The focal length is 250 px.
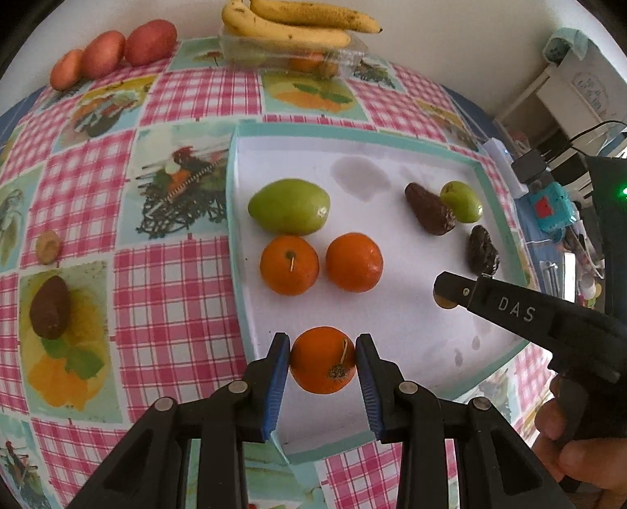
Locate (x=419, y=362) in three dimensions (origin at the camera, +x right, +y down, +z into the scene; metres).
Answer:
(0.084, 0.085, 0.173)

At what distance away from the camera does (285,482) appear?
0.12 metres

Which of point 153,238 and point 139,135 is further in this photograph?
point 139,135

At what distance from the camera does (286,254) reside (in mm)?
143

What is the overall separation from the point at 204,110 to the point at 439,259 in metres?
0.27

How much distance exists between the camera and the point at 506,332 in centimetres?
21.5

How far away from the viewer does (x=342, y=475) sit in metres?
0.12

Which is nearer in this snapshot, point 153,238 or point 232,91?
point 153,238

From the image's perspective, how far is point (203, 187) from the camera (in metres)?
0.18

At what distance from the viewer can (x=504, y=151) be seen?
33.4 centimetres

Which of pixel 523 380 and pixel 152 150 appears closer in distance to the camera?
pixel 152 150

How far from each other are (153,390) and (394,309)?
18.2 cm

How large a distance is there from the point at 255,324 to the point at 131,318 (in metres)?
0.09

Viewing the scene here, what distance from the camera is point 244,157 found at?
192mm

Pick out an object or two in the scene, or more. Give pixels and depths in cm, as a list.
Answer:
- smooth orange [322, 360]: 10.5 cm

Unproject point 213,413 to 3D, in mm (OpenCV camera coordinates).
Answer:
(-30, 46, 59)

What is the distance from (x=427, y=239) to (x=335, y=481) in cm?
21.9

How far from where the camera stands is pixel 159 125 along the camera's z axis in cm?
18.1
